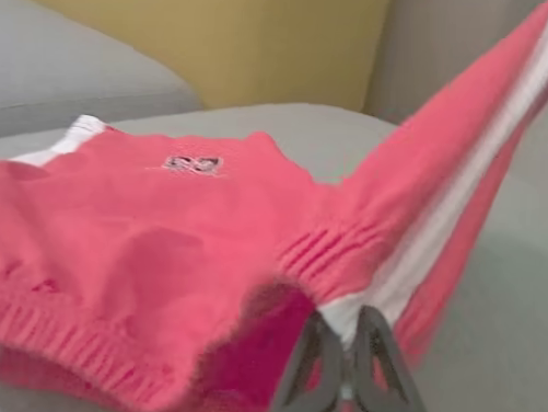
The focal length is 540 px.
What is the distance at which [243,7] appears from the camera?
77.2 cm

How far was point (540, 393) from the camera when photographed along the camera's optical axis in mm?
253

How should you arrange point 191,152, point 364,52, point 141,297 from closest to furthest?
1. point 141,297
2. point 191,152
3. point 364,52

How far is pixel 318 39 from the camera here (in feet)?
2.732

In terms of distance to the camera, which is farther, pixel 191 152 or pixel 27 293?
pixel 191 152

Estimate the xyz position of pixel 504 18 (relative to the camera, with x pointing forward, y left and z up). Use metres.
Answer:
(0.881, -0.379, 0.308)

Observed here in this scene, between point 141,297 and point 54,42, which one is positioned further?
point 54,42

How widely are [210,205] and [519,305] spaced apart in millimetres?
198

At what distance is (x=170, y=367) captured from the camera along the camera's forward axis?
0.166 metres

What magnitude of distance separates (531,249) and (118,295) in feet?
1.060

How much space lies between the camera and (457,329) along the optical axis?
0.920 ft

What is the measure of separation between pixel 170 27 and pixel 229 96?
0.454 feet

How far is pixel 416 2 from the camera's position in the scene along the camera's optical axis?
3.015ft

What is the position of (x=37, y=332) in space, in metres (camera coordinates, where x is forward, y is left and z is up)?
(0.161, 0.068, -0.037)

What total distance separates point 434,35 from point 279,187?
716 millimetres

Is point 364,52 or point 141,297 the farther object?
point 364,52

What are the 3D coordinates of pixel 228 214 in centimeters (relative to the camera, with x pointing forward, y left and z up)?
(30.2, 2.4, -0.5)

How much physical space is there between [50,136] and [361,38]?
59.1 centimetres

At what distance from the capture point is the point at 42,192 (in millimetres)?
276

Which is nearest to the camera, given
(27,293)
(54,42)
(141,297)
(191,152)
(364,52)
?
(27,293)

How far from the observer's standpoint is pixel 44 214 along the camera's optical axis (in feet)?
0.827

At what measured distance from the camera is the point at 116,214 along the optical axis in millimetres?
286

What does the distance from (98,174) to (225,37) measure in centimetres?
53.5
